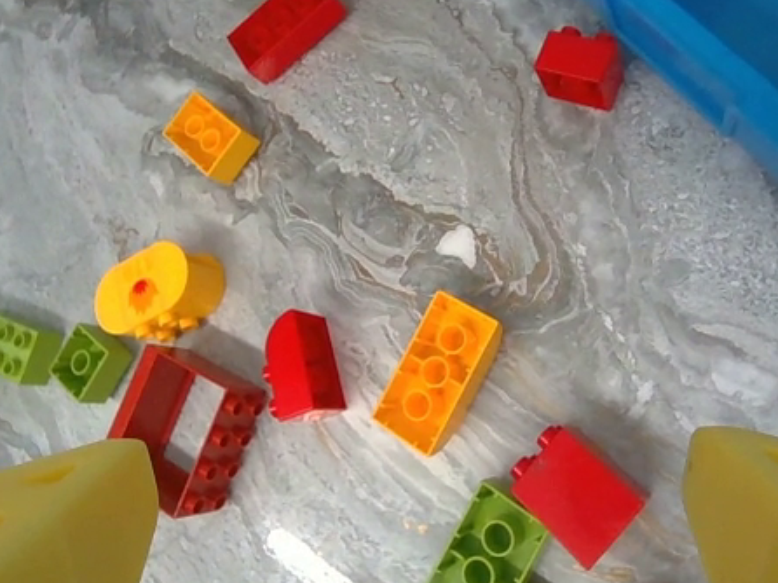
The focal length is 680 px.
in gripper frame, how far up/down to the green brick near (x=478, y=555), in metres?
Down: 0.168 m
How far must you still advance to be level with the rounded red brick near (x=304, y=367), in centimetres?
17.7 cm
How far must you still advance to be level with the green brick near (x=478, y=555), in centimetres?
11.5 cm
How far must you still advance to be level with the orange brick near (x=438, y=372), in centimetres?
16.4 cm
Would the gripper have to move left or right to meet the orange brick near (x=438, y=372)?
Right
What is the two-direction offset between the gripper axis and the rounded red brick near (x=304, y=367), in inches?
Left: 1.9 in and down: 4.8 in
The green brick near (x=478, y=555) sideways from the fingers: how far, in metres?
Right: 0.027 m
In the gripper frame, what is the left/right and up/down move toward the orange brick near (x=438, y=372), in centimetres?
Right: 1.2 cm and down: 11.6 cm
